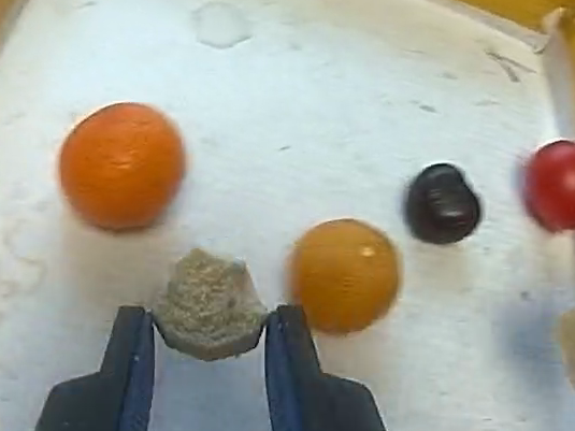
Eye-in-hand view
Prompt: After mirroring the image left-to-right, which would appear higher, the red tomato at <559, 173> or the round orange tangerine at <344, 270>?
Response: the red tomato

Prompt: Counting the red tomato at <559, 173> and the round orange tangerine at <344, 270>, how many lie further left in the image than the round orange tangerine at <344, 270>: one or none?
Response: none

Prompt: Which direction should a lid resting on the round orange tangerine at <344, 270> be shifted in the image to cover the red tomato at <559, 173> instead, right or left?
Response: right

Prompt: Once the picture is rotated 180 degrees, which would have the smaller top-origin y pixel value, the round orange tangerine at <344, 270> or the red tomato at <559, 173>?
Response: the round orange tangerine

